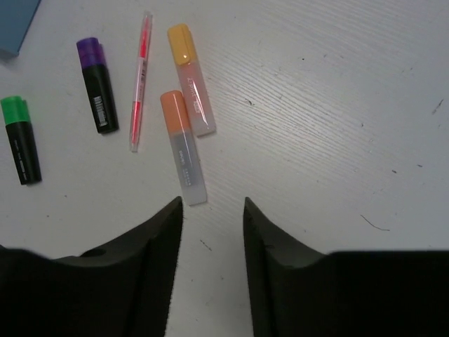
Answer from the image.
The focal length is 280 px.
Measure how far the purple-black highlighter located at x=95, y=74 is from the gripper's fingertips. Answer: Around 23.6 centimeters, I'd say.
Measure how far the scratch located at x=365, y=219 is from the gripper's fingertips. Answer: Around 17.8 centimeters, I'd say.
